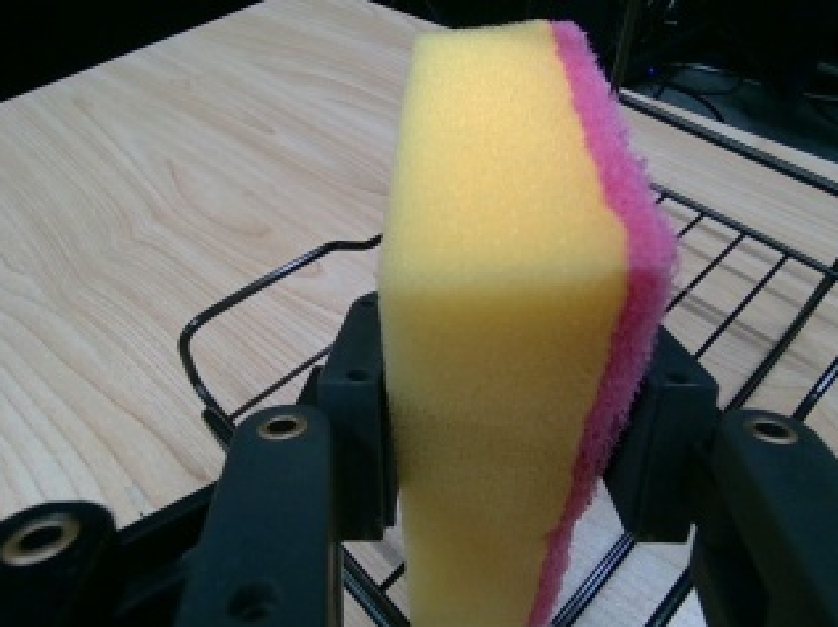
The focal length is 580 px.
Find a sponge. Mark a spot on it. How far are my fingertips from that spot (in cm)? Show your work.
Where the fingertips would meet: pixel (491, 350), depth ≈ 11.2 cm
Sponge: pixel (511, 416), depth ≈ 7.0 cm
Forward = object depth - fingertip depth = 7.0 - 11.2 = -4.2 cm
Right of the fingertips ≈ -0.1 cm
Down from the fingertips ≈ 0.6 cm
Straight-line distance = √(forward² + right² + down²) = √((-4.2)² + (-0.1)² + 0.6²) = 4.2 cm
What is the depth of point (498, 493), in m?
0.080
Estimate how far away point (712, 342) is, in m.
0.232
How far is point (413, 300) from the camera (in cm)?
6.0
